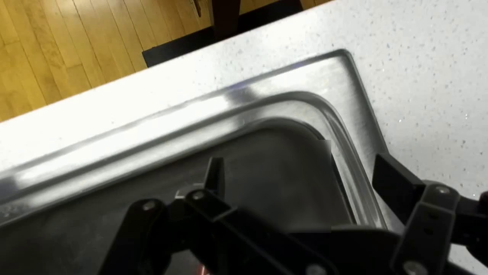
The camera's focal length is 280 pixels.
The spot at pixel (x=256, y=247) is 17.7 cm above the work surface.
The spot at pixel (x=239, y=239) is 17.1 cm above the work surface.
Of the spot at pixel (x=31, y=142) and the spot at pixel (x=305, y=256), the spot at pixel (x=305, y=256) is higher.
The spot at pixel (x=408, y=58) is 0.0 cm above the work surface.
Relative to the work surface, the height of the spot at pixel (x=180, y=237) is 14.5 cm.
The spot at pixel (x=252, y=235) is 17.2 cm above the work surface.
